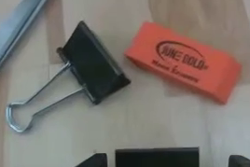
The orange eraser seen at (181, 48) is approximately 0.02 m in width.
Judging from the image, the orange eraser seen at (181, 48) is about 0.05 m long.
As far as I can tell, the orange eraser seen at (181, 48) is 0.14 m from the camera.
